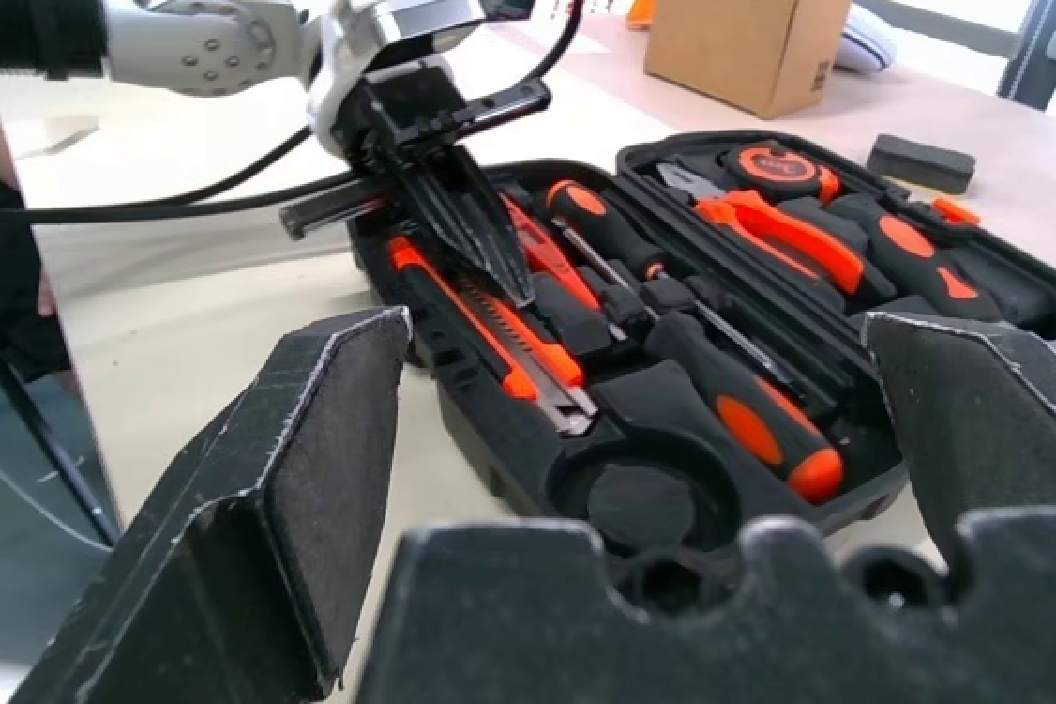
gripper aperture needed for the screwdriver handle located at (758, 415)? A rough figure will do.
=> around 21 mm
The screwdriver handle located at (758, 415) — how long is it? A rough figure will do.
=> around 91 mm
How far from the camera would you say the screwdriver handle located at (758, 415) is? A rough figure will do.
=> around 247 mm
